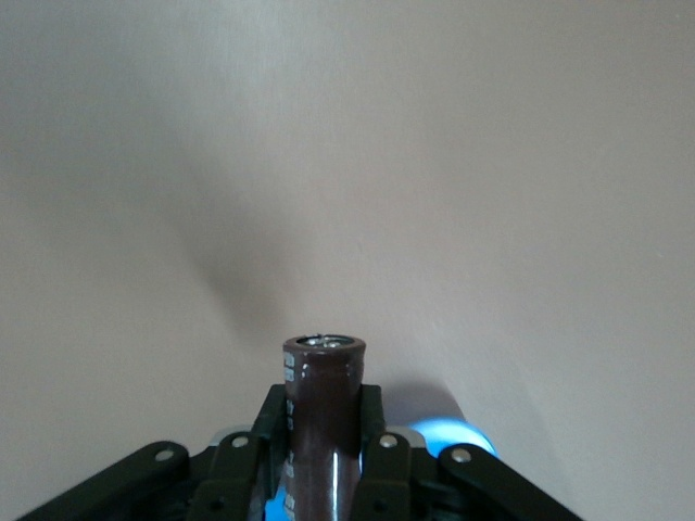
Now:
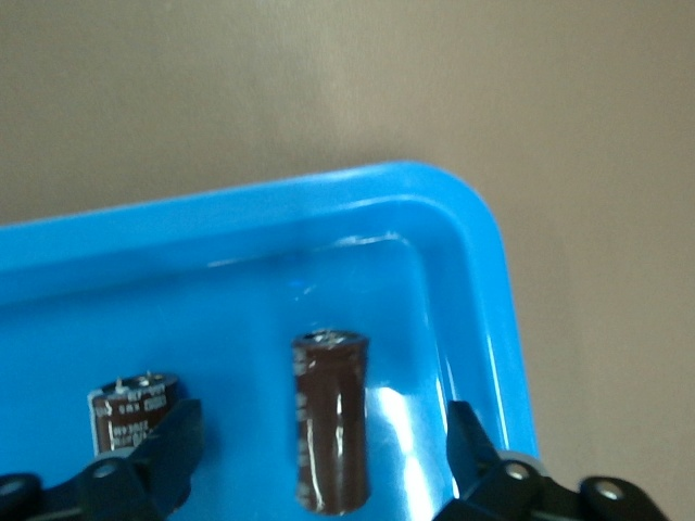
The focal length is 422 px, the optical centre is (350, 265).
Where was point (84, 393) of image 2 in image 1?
out of view
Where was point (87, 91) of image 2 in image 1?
[203, 409]
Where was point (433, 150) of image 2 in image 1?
[436, 374]
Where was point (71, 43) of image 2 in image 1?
[183, 383]
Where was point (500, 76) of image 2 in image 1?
[470, 311]
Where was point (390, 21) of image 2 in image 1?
[387, 299]
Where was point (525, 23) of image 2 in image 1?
[479, 269]
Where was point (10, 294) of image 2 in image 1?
out of view
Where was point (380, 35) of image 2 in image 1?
[382, 311]
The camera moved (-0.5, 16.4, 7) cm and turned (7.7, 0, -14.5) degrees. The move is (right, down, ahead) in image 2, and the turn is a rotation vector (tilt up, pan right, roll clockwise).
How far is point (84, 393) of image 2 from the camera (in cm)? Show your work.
Match in image 1: out of view, so can't triangulate
Depth by eye ≈ 16.7 cm
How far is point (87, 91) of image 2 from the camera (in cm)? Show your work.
Match in image 1: (203, 409)
Lens distortion: small
Corrected for the turn = (203, 409) rotated by (-7.7, 0, 14.5) degrees = (155, 430)
Parallax in y = 430 − 91 = 339 px
Pixels from centre = 430 − 265 = 165 px
Depth = (focal length × move down − pixels from centre × move ahead) ÷ parallax = (422 × 16.4 − 165 × 7) ÷ 339 = (6920.8 − 1155) ÷ 339 = 5765.8 ÷ 339 = 17.0 cm
